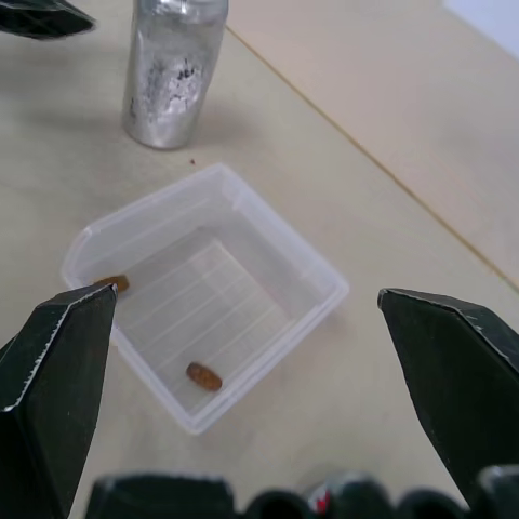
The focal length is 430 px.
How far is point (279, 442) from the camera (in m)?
0.210
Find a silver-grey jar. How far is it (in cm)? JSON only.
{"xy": [176, 32], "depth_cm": 23.7}
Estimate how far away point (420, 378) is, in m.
0.086
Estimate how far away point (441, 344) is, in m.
0.078
